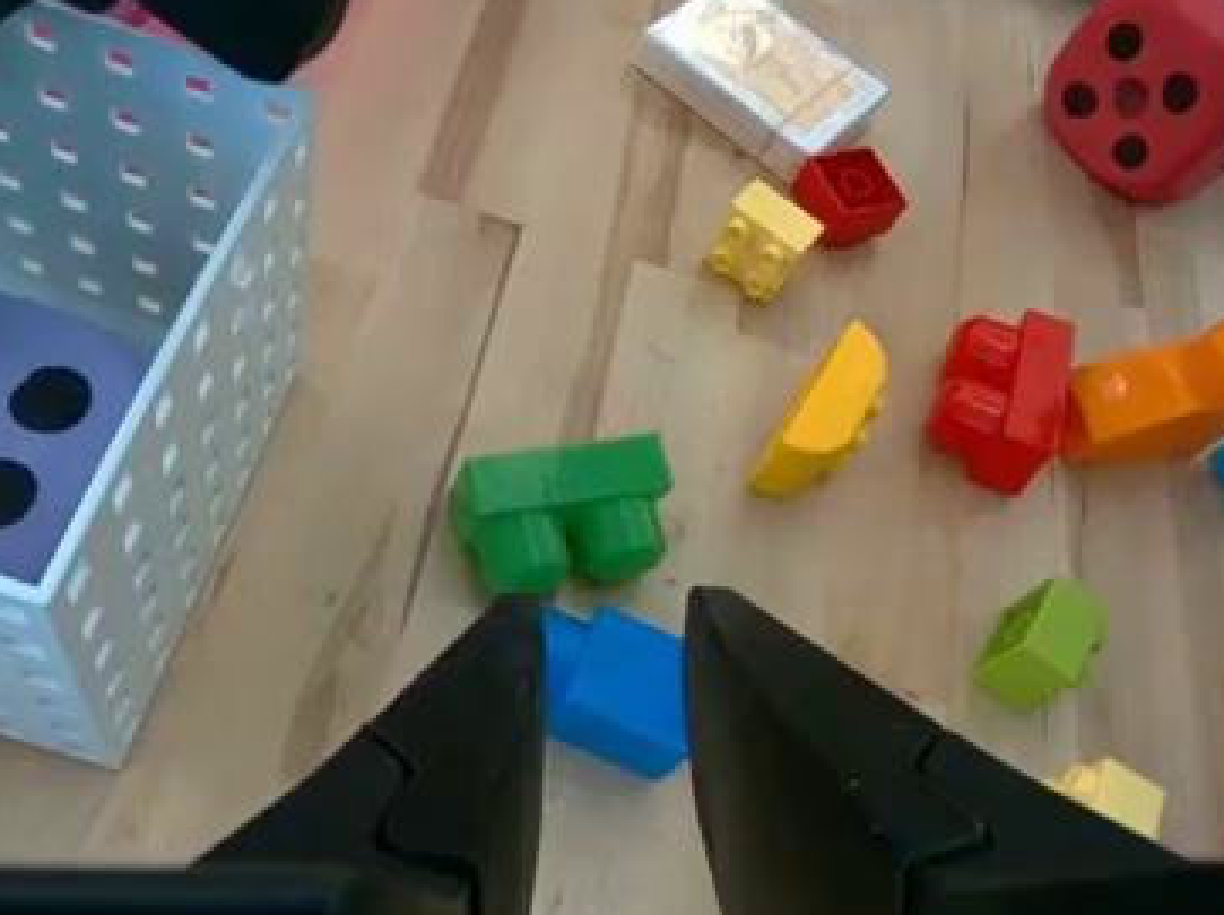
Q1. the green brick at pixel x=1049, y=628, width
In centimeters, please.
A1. 2.9 cm

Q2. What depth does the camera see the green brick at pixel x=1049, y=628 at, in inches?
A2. 13.4 in

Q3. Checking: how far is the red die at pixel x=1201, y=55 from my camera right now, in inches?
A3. 17.7 in

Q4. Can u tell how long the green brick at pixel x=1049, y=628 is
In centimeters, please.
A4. 4.6 cm

